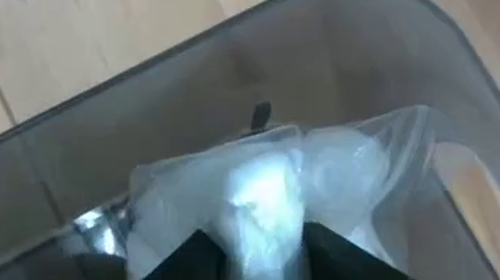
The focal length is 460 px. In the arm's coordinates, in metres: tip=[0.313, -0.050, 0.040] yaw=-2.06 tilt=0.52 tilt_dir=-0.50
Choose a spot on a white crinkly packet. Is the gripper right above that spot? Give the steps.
White crinkly packet: pixel (262, 195)
Going straight down, the gripper lands at: (269, 249)
Offset right in the image ≈ -0.003 m
Offset up in the image ≈ 0.011 m
Image right, in the arm's axes = (cos(yaw), sin(yaw)) = (cos(-2.06), sin(-2.06)) = (-0.470, -0.883)
Image up, in the arm's axes = (-sin(yaw), cos(yaw)) = (0.883, -0.470)
Move = offset right × image right + offset up × image up = -0.003 × (-0.470, -0.883) + 0.011 × (0.883, -0.470) = (0.011, -0.003) m
New position = tip + move = (0.313, -0.050) + (0.011, -0.003) = (0.324, -0.053) m
Length of the move = √(0.011² + (-0.003)²) = 0.011 m
Lined up (within 0.02 m)? 0.011 < 0.02, so yes
